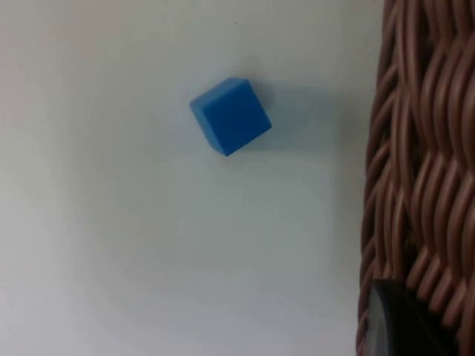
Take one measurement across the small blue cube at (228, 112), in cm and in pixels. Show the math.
Actual size ~ 3.7 cm
Opposite edges: (214, 87), (247, 143)
Size in the image = sqrt((247 - 214)**2 + (143 - 87)**2) = 65 px
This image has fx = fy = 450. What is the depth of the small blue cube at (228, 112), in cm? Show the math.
Depth = focal length * actual size / size in the image = 450 * 3.7 / 65 = 25.6 cm
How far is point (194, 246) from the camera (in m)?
0.274
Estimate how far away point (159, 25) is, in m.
0.242
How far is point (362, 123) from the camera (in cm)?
29.3
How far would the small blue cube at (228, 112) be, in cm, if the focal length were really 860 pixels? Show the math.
Depth = focal length * actual size / size in the image = 860 * 3.7 / 65 = 49.0 cm
